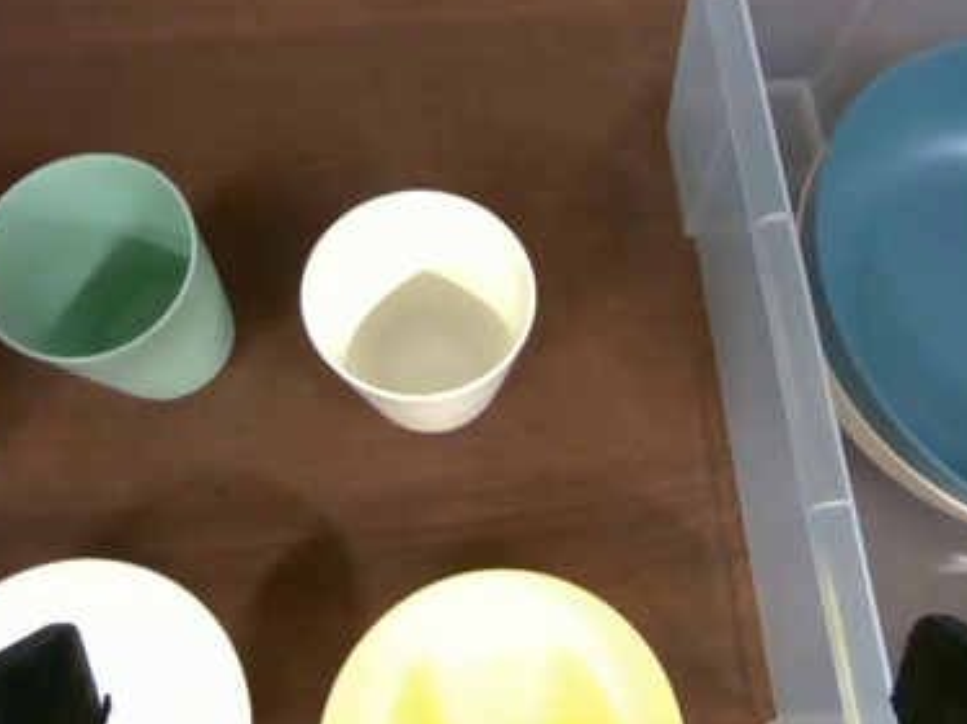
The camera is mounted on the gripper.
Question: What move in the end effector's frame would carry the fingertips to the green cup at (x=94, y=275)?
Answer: left by 16.8 centimetres, down by 4.3 centimetres and forward by 25.1 centimetres

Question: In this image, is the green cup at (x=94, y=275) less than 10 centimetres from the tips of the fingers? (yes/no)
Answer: no

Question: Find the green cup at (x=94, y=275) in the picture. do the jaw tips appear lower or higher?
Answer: lower

